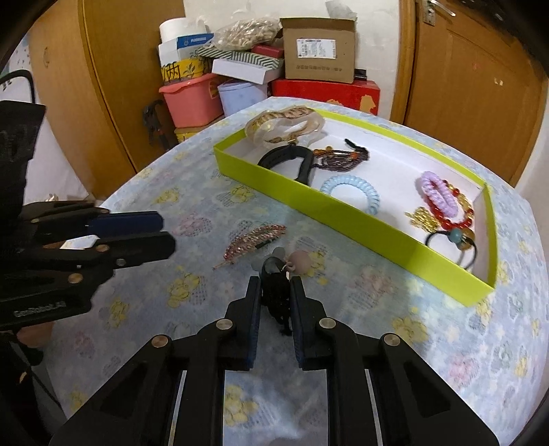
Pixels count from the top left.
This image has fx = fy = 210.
[request] In this picture, how far from the camera is the pink rhinestone leaf clip at (255, 240)?
(1) 3.3 centimeters
(2) 1.5 centimeters
(3) 15.6 centimeters
(4) 7.2 centimeters
[reply] (3) 15.6 centimeters
[request] Camera distance of the pink bead at (301, 261)?
(1) 14.3 centimeters
(2) 8.0 centimeters
[reply] (1) 14.3 centimeters
[request] What's the as-the-crow-flies distance from the pink rhinestone leaf clip at (255, 240) to the pink bead at (301, 261)?
(1) 5.5 centimeters
(2) 3.8 centimeters
[reply] (2) 3.8 centimeters
[request] Can you tell how far the spot at pixel (266, 385) is from the camera?
(1) 5.1 centimeters
(2) 33.6 centimeters
(3) 18.0 centimeters
(4) 9.6 centimeters
[reply] (4) 9.6 centimeters
[request] camera to the spot at pixel (262, 223) distance pls
(1) 25.9 centimeters
(2) 17.1 centimeters
[reply] (2) 17.1 centimeters
